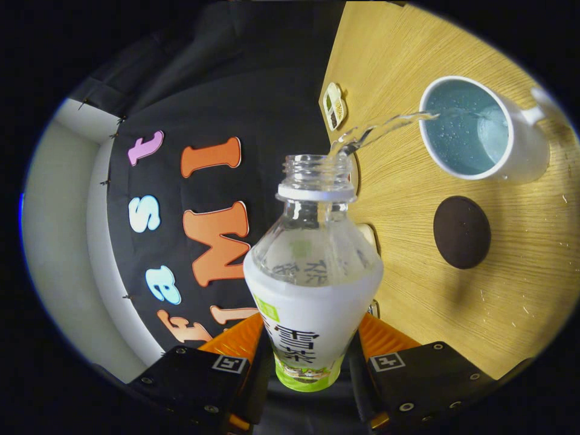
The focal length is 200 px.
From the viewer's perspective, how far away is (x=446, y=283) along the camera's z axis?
18.8cm

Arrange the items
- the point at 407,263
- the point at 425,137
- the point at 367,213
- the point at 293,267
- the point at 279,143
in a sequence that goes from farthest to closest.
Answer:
the point at 279,143 → the point at 367,213 → the point at 407,263 → the point at 425,137 → the point at 293,267

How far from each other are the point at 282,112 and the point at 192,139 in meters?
0.436

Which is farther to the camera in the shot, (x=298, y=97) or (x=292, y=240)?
(x=298, y=97)

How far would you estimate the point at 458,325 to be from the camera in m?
0.143

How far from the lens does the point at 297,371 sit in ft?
0.311

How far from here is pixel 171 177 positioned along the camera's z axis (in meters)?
0.782

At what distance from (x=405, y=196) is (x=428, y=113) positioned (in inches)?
8.89

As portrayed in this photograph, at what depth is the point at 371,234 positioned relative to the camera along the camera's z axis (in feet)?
1.354

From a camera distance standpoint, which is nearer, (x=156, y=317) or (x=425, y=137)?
(x=425, y=137)

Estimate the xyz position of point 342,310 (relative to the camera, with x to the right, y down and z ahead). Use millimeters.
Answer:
(19, 40, 64)

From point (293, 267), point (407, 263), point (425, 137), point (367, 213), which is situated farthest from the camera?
point (367, 213)

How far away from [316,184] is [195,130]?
96.3cm

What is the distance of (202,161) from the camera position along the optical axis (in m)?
0.781

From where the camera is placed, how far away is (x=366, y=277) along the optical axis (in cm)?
6.8

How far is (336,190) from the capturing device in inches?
2.84

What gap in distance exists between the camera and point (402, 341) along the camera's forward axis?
0.073 meters

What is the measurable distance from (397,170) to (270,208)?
1.758 ft

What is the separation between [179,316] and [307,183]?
1.091 m

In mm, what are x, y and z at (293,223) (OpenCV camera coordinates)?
(1, 3, 79)

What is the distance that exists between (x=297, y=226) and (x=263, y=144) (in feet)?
2.609

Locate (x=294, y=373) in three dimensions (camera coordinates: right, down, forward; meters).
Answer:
(-0.001, 0.128, 0.099)
